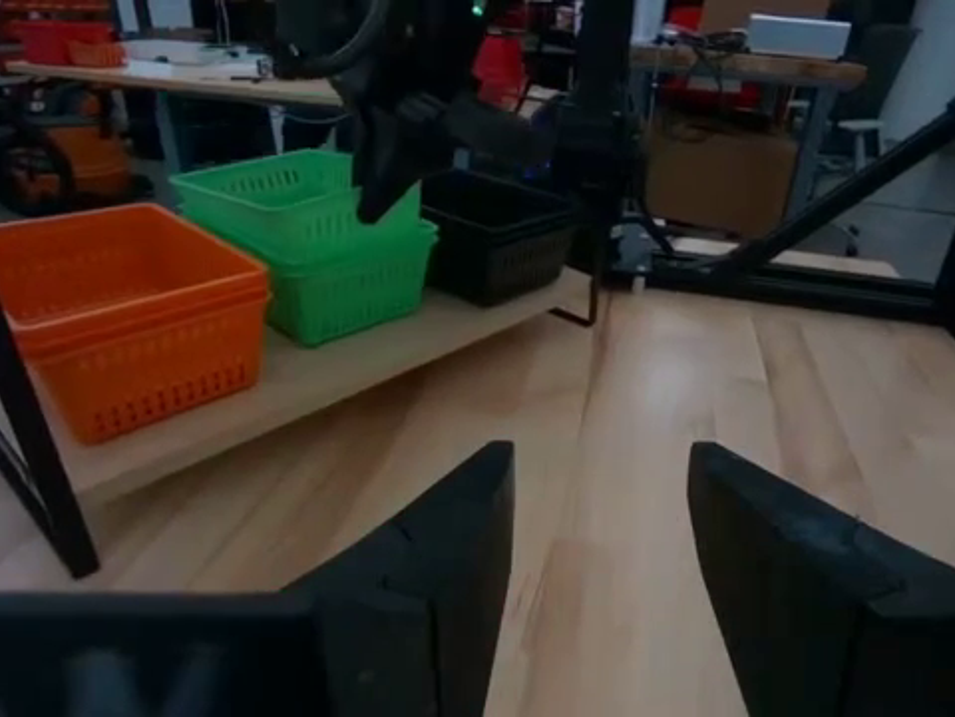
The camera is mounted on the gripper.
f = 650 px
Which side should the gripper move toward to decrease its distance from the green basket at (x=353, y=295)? left
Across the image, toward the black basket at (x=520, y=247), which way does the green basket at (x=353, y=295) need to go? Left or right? right
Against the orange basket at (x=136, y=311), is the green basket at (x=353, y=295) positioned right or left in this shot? right
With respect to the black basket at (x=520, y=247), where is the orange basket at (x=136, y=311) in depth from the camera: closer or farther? closer
